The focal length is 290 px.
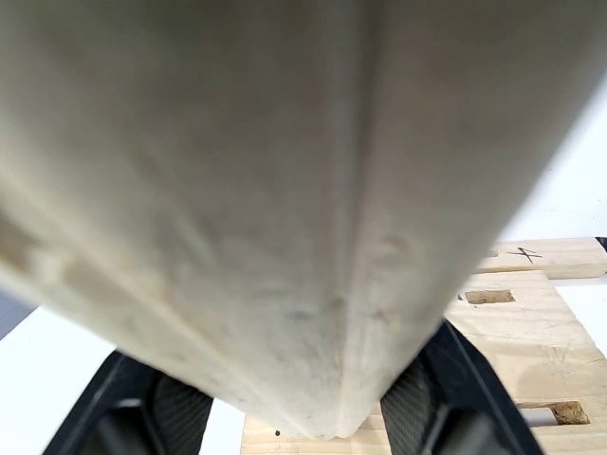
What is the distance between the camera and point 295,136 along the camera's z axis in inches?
1.48

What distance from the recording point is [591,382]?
0.147 meters

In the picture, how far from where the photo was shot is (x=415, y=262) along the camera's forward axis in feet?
0.154

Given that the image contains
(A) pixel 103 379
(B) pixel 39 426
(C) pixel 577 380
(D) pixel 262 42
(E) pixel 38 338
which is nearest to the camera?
(D) pixel 262 42

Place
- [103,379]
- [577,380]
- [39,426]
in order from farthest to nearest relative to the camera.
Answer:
[39,426], [577,380], [103,379]

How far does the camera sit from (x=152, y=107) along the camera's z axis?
0.117ft

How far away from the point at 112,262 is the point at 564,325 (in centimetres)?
22.3

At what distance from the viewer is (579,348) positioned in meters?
0.157

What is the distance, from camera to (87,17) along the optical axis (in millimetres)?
30

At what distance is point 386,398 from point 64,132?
82 millimetres

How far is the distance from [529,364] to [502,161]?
16.3cm

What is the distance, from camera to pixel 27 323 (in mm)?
297

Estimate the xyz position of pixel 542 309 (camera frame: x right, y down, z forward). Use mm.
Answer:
(147, 37, 177)

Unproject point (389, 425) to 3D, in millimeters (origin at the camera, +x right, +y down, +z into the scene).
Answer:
(21, 44, 72)

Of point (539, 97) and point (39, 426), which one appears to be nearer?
point (539, 97)

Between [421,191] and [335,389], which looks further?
[335,389]

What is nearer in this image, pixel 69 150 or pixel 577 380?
pixel 69 150

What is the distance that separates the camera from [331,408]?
0.073 m

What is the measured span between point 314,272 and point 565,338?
0.189m

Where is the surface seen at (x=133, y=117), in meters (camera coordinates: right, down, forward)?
(-0.021, -0.016, 0.036)

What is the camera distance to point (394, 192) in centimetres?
4.1

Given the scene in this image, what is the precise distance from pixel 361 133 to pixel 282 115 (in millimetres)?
11
